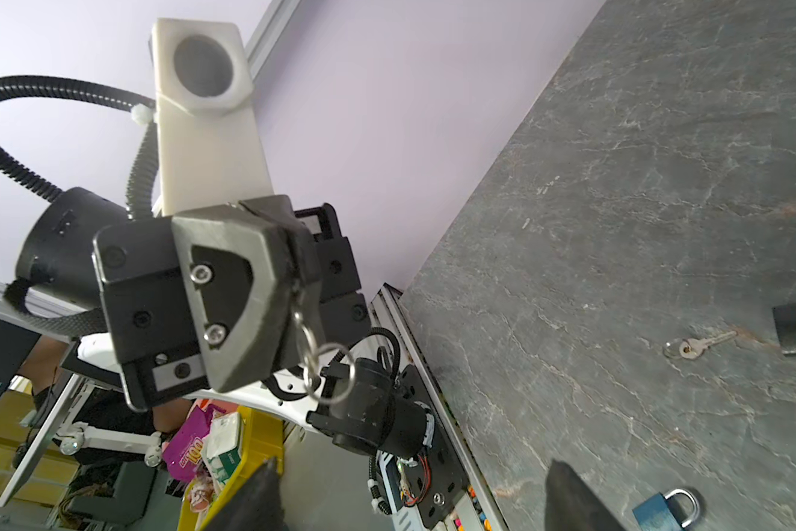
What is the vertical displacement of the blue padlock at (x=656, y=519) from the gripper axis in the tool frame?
7.6in down
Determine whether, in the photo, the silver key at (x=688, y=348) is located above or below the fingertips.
above
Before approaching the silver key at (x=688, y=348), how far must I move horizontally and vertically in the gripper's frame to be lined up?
8.8in right, 4.7in down
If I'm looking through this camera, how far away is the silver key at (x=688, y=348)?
12.7in
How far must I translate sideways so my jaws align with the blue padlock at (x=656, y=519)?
6.8in right
